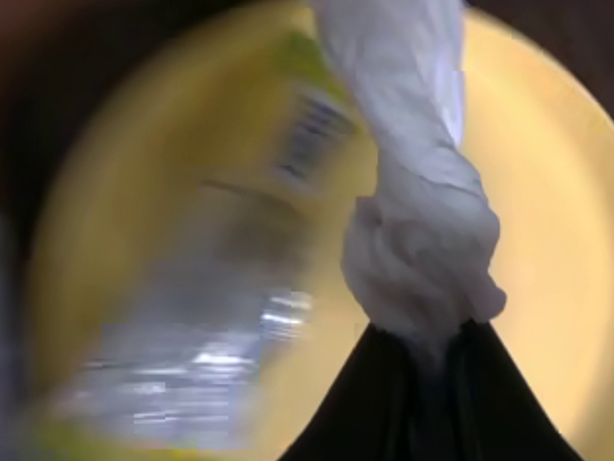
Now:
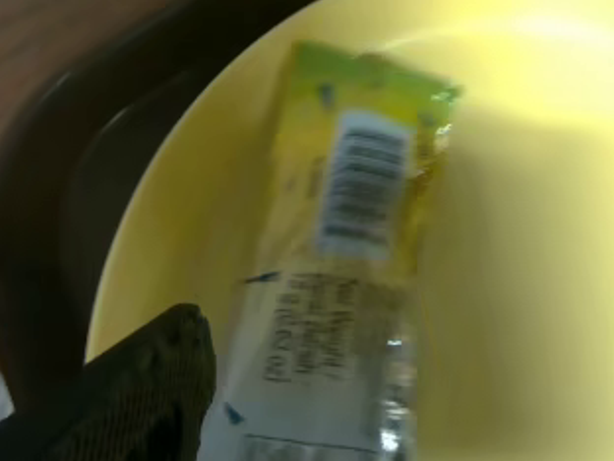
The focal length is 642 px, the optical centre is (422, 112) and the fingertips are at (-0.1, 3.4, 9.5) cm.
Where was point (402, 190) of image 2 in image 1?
[327, 146]
